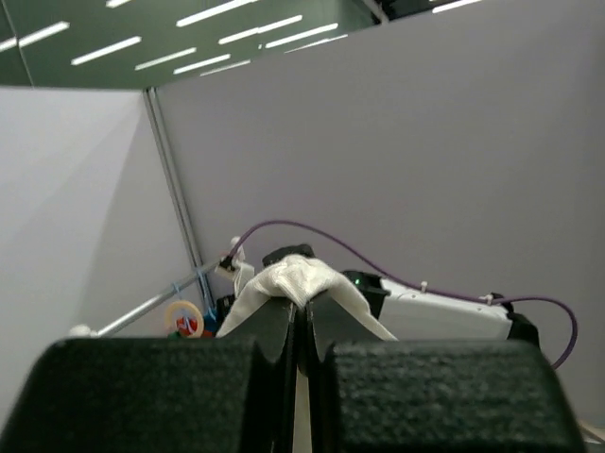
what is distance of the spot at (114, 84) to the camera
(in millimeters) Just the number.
2272
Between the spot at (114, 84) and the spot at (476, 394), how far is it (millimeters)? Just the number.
2701
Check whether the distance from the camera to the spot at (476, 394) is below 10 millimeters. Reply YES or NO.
NO.
